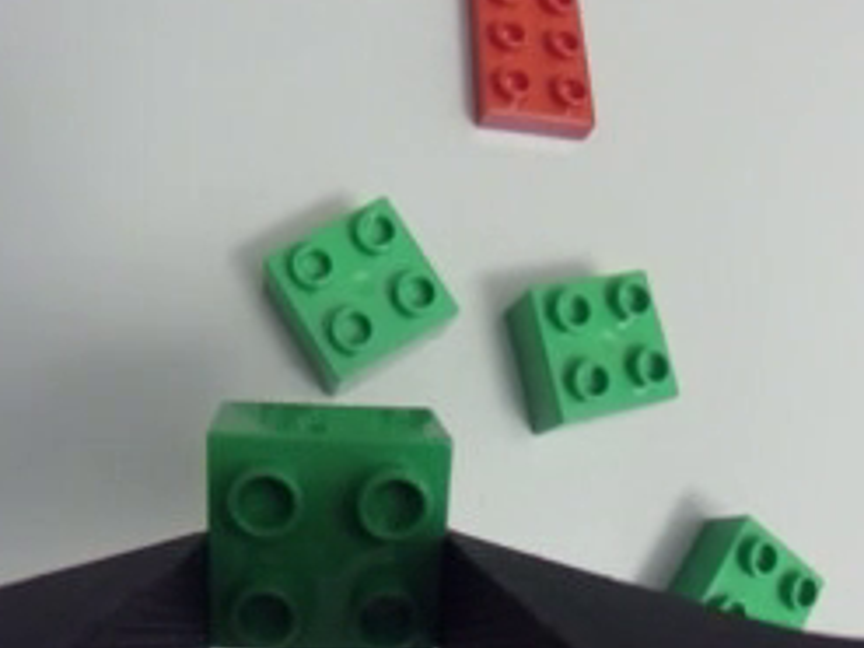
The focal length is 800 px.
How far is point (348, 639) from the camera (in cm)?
10.3
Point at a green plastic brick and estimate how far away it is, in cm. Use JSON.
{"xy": [323, 474], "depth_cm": 9.9}
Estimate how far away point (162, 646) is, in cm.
7.9
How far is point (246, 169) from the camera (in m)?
0.20
